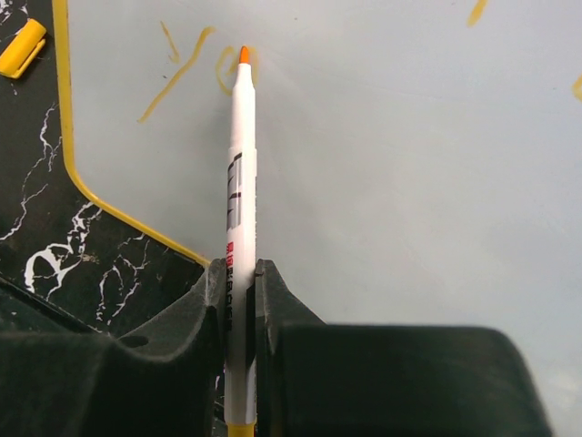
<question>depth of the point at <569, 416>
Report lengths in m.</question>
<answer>0.215 m.</answer>
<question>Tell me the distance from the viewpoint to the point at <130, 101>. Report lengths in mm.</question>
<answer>165 mm.</answer>
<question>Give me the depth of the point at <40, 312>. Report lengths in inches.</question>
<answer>9.5 in.</answer>
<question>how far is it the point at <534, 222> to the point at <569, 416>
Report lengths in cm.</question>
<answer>13.6 cm.</answer>
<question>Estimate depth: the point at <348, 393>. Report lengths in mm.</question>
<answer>31 mm.</answer>
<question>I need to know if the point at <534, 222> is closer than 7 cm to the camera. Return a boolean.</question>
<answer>False</answer>
